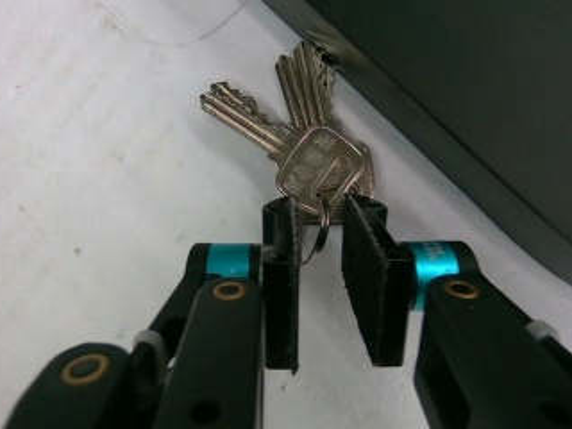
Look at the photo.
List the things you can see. I can see a bunch of metal keys on a ring, a dark object at the upper right, a white surface and the black gripper's two jaws.
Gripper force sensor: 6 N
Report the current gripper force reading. The gripper force sensor reads 6 N.
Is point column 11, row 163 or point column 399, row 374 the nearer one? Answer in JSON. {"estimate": "point column 399, row 374"}
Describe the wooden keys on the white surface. The keys aren't wooden; they are silver-coloured metal keys on a ring.
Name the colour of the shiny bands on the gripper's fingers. Teal blue
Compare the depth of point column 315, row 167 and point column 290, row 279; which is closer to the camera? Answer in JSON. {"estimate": "point column 290, row 279"}
